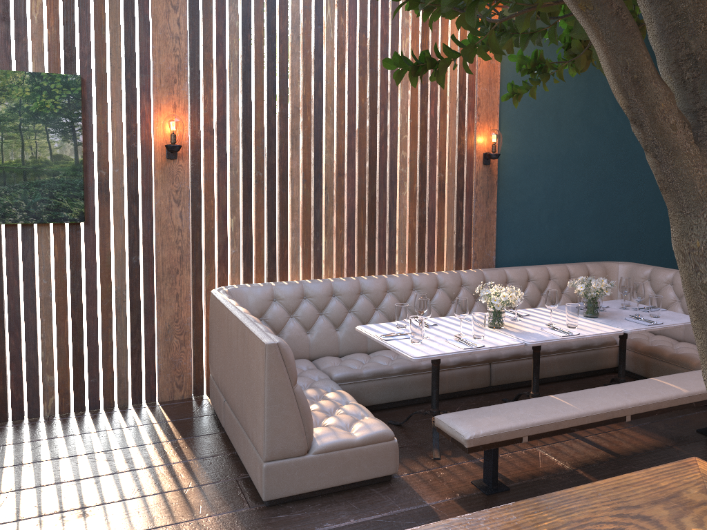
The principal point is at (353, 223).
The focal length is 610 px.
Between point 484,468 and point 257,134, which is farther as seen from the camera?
point 257,134

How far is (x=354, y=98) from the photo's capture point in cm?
497

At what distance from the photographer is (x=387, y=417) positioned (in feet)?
14.0

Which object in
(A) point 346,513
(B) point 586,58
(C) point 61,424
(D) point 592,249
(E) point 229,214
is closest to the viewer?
(B) point 586,58

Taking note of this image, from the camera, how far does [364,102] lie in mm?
5010

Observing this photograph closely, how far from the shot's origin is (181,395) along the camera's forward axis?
4.58 metres

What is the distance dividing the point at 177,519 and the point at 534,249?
13.4 feet

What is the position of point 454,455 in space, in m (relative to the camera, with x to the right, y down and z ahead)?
(0.61, 1.40, 3.69)

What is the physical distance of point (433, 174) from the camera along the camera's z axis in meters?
5.32

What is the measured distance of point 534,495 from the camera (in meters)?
3.24

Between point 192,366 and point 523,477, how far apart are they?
2505 millimetres

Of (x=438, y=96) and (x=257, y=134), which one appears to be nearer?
(x=257, y=134)

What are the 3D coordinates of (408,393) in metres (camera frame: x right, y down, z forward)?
(0.40, 1.24, 4.44)

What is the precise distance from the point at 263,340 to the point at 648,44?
5.33 m

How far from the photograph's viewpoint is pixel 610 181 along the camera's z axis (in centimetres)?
621

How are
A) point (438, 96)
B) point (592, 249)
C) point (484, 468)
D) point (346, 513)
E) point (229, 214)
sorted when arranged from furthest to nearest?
point (592, 249) → point (438, 96) → point (229, 214) → point (484, 468) → point (346, 513)

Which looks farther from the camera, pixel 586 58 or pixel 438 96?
pixel 438 96

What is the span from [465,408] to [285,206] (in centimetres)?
204

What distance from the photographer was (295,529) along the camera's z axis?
2.90 m

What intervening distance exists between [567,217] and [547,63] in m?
4.95

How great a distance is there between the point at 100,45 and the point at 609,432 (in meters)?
4.32

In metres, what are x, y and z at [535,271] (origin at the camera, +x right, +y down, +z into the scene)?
(1.67, 0.44, 5.60)

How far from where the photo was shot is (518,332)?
3.98 meters
